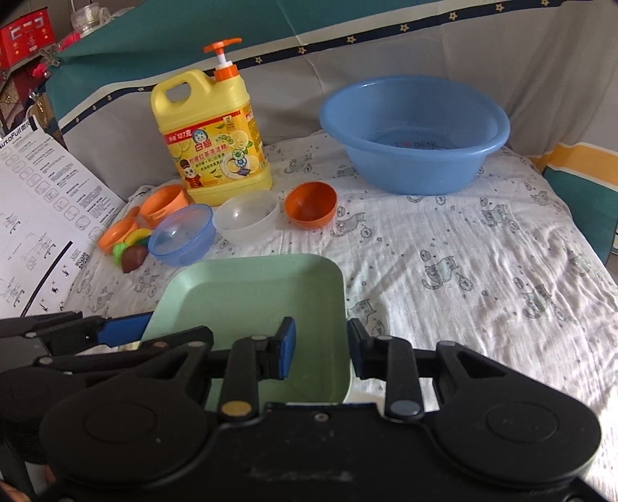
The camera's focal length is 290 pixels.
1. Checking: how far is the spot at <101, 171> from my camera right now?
0.596 metres.
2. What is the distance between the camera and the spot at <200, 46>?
0.417 metres.
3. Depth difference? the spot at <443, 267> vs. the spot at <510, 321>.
0.062 metres.
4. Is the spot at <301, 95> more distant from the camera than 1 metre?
No.
